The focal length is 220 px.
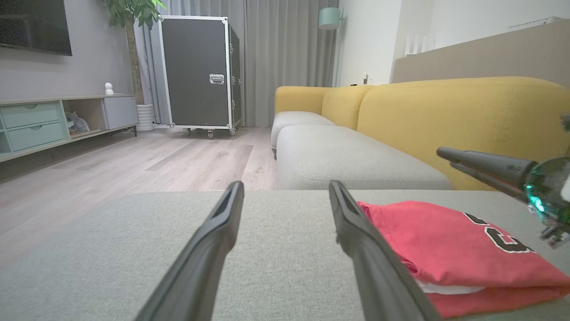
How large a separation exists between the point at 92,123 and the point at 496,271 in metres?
2.877

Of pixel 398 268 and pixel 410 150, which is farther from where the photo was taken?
pixel 410 150

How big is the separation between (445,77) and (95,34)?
3.306m

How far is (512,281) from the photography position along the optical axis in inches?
8.16

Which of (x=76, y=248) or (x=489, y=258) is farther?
(x=76, y=248)

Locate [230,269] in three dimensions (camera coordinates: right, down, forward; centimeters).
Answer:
(-6.4, 11.7, 25.3)

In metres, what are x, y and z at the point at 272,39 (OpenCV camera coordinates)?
(-0.194, -1.972, 3.243)

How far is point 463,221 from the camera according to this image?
0.279 meters

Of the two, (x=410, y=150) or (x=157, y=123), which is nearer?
(x=410, y=150)

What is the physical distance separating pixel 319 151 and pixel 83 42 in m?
2.816

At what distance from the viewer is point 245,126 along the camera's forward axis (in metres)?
3.619

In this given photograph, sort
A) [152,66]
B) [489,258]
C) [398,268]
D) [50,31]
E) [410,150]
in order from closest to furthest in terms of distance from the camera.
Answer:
[398,268] < [489,258] < [410,150] < [50,31] < [152,66]

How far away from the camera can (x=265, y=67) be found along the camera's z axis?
3361 millimetres

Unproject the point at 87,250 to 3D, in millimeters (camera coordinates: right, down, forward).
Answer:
(-266, 109, 281)

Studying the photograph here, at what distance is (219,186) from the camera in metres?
1.368

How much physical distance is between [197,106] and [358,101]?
69.39 inches

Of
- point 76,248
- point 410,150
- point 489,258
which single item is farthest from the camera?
point 410,150

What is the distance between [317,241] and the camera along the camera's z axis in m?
0.302

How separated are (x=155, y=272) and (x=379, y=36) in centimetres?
237.8

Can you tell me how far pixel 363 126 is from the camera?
155.5 centimetres

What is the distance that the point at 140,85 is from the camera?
2.765 m

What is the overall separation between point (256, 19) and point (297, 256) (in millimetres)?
3723

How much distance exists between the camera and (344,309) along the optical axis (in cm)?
21.2
